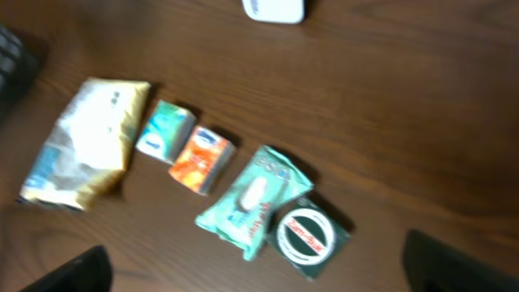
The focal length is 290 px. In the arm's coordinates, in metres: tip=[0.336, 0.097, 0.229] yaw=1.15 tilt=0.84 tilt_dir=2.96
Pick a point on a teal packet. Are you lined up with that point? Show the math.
Teal packet: at (272, 182)
Where the gripper would land if lowered vertically: (303, 269)
Gap right in the image ≈ -0.028 m
Gap up in the image ≈ 0.088 m
Image right, in the arm's axes = (cos(yaw), sin(yaw)) = (cos(1.15), sin(1.15)) = (0.408, 0.913)
Image up, in the arm's axes = (-sin(yaw), cos(yaw)) = (-0.913, 0.408)
Move = gap right × image right + gap up × image up = -0.028 × (0.408, 0.913) + 0.088 × (-0.913, 0.408) = (-0.092, 0.010) m
Target = tip + move = (0.336, 0.097) + (-0.092, 0.010) = (0.244, 0.107) m
Distance to move = √((-0.092)² + 0.010²) = 0.093 m
Lined up (within 0.02 m)? 0.093 ≥ 0.02, so no
